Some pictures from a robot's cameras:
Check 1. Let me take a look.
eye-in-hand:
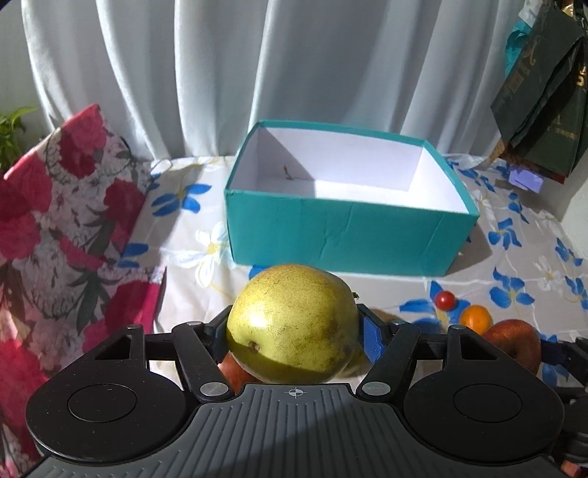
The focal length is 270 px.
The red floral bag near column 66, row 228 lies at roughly 10.2 inches from the camera.
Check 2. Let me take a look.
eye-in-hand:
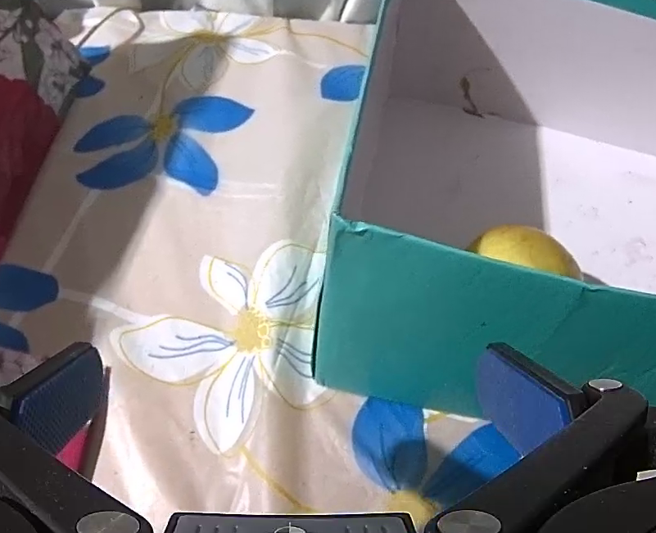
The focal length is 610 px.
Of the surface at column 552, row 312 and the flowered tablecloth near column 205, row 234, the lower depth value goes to the surface at column 552, row 312.
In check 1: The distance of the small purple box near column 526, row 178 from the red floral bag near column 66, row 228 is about 32.1 inches.
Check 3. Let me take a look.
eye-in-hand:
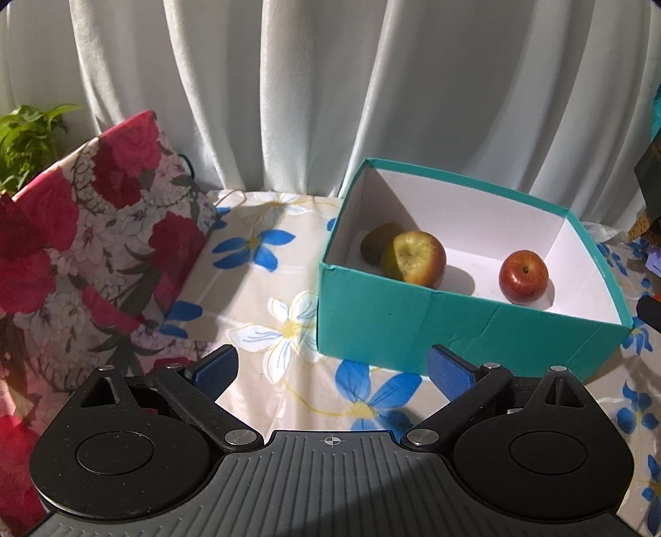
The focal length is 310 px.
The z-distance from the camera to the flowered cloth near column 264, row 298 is 12.8 inches.
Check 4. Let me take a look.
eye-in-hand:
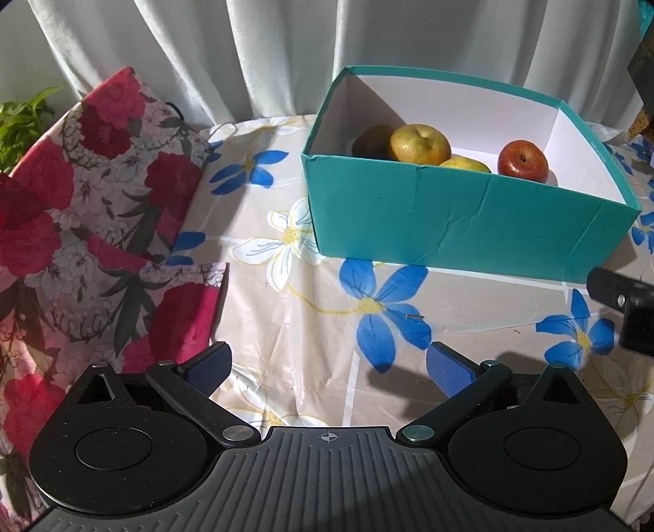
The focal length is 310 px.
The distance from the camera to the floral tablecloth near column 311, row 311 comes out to 9.8 inches.
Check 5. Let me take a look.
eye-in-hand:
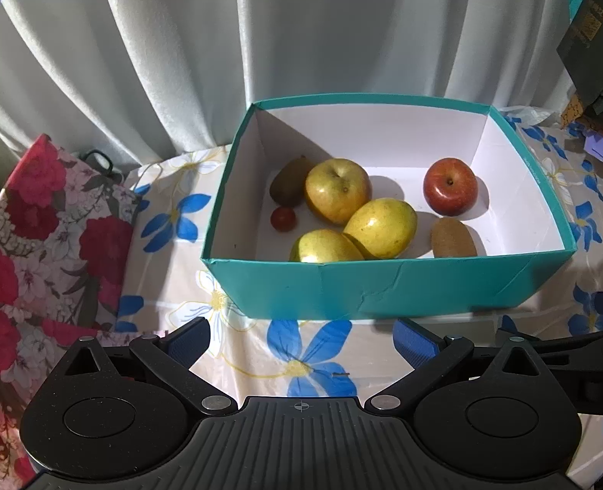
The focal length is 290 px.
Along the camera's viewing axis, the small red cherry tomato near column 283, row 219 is 12.0 inches out.
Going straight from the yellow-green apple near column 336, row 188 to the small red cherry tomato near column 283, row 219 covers 2.7 inches.
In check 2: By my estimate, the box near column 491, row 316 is 7.5 inches from the camera.
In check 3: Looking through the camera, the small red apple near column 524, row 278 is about 11.9 inches away.
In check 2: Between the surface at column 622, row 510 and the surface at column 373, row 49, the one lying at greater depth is the surface at column 373, row 49.
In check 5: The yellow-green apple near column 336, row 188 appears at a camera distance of 10.6 inches.
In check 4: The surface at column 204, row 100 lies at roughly 15.8 inches from the camera.
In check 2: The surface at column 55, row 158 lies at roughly 13.0 inches from the camera.
